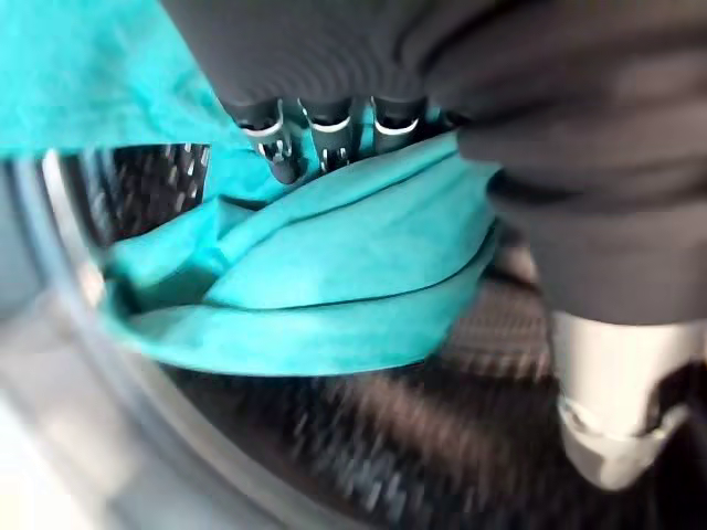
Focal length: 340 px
the surface at (573, 487) depth beyond the surface at (610, 375) (cm): 4
the surface at (305, 30)-the surface at (413, 154) closer to camera: surface at (305, 30)
front-most of the surface at (151, 501), the surface at (593, 493): surface at (593, 493)
the surface at (590, 489) depth value (cm): 11
point-to-point distance the surface at (573, 487)–the surface at (151, 501) (cm): 17
